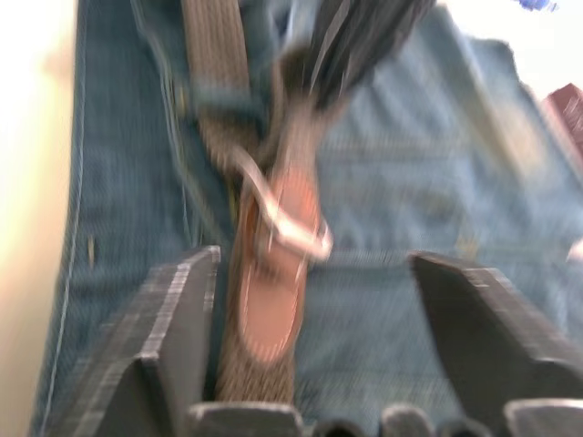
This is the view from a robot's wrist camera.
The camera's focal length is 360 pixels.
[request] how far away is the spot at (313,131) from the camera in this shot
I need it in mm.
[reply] About 157 mm.
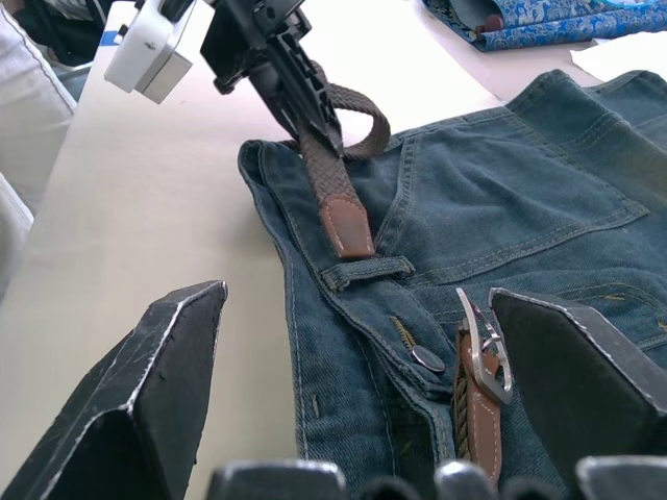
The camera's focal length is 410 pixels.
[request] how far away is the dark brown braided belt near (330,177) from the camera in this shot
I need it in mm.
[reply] About 221 mm.
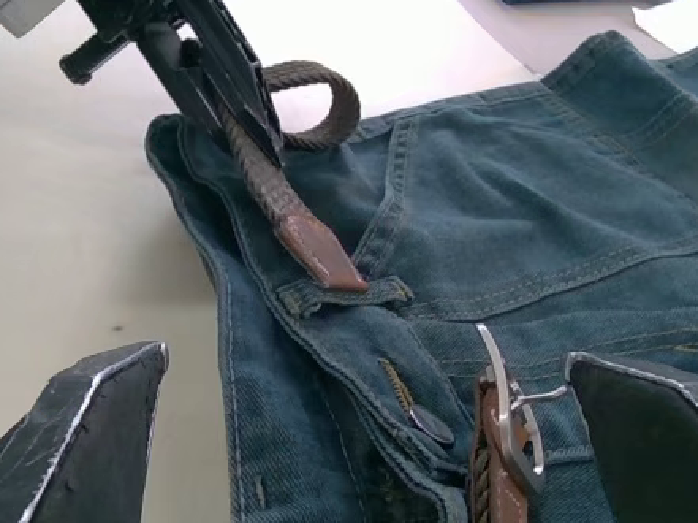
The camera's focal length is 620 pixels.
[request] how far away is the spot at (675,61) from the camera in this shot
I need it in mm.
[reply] About 444 mm.
